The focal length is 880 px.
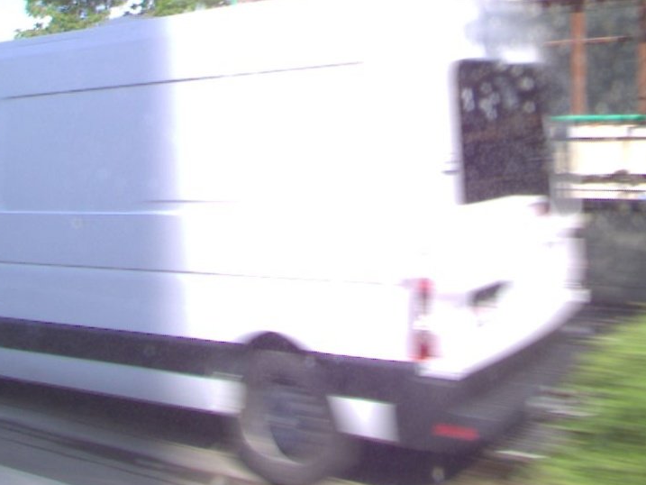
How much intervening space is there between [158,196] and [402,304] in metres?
1.49

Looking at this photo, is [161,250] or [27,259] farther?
[27,259]

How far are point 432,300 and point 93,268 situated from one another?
1972 millimetres

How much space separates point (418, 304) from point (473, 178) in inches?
43.2

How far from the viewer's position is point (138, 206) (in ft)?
16.3

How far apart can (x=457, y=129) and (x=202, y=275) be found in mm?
1887

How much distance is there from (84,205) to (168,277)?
0.76 metres

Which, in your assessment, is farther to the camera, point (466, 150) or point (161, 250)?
point (466, 150)

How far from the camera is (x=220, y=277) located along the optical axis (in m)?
4.62

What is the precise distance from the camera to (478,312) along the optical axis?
226 inches

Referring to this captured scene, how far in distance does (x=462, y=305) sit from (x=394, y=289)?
3.10 ft

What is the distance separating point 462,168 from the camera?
5.50 metres

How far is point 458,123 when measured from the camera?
18.3ft

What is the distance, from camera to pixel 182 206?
4.78 meters

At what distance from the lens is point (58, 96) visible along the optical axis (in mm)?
5296

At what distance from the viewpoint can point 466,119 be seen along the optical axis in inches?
223

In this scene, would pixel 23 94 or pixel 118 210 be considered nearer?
pixel 118 210

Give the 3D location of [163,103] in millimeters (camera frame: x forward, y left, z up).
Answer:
(4861, 875, 742)

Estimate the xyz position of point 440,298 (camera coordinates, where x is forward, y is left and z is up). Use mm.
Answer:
(5311, -707, -318)

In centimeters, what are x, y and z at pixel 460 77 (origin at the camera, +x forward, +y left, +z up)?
(563, -89, 103)

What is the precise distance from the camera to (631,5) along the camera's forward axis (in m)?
17.2
